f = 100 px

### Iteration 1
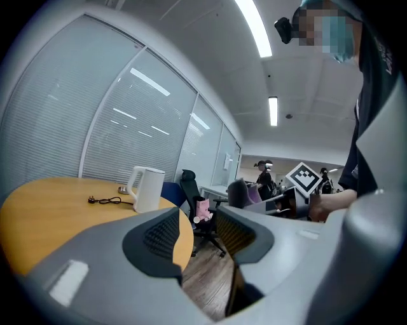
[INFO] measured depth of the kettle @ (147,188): 46 centimetres
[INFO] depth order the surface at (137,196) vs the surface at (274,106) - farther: The surface at (274,106)
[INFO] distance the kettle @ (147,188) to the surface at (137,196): 8 centimetres

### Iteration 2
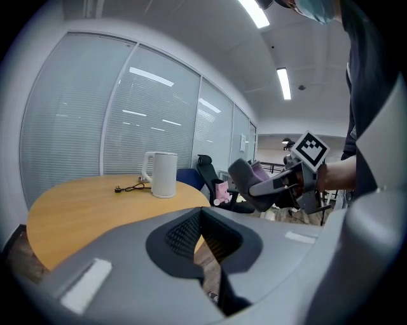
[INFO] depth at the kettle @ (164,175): 51 centimetres
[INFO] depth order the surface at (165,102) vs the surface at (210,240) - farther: The surface at (165,102)
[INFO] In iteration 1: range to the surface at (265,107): 273 centimetres
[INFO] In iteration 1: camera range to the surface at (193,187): 145 centimetres
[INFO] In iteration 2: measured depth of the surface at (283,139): 374 centimetres
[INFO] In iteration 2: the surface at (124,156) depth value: 81 centimetres
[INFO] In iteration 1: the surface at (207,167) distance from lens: 201 centimetres
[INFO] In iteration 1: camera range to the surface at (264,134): 390 centimetres
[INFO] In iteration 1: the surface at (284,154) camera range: 334 centimetres
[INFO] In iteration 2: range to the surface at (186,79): 116 centimetres
